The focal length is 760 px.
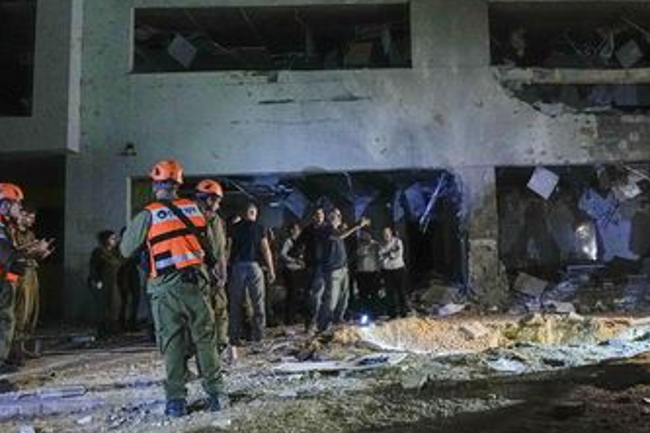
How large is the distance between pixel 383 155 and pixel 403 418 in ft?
31.0

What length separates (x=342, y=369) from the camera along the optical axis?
24.6 feet

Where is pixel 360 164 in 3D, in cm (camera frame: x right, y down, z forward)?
(72, -97, 1444)

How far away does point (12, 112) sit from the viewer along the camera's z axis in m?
18.5

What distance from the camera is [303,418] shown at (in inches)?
220

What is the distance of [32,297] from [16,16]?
8996 millimetres

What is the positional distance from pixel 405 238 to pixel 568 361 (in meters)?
8.49

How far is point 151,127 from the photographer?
1498 cm

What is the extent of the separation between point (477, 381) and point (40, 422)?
3349 mm

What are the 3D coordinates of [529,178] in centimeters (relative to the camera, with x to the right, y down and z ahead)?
(442, -82, 1590)

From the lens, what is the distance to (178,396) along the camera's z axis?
6.00 meters

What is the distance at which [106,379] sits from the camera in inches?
315

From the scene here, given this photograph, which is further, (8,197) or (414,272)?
(414,272)

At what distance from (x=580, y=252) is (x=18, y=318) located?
425 inches

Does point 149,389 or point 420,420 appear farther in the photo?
point 149,389

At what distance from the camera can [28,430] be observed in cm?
588

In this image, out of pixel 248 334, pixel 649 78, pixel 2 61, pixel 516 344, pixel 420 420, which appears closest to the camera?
pixel 420 420

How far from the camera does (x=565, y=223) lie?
15.9 m

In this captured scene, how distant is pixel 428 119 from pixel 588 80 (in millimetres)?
3318

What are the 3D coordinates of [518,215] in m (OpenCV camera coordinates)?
(4.27, -0.02, 16.37)

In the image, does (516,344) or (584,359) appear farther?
(516,344)

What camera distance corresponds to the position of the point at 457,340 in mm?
9562

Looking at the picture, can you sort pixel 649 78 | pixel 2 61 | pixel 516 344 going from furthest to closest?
pixel 2 61
pixel 649 78
pixel 516 344
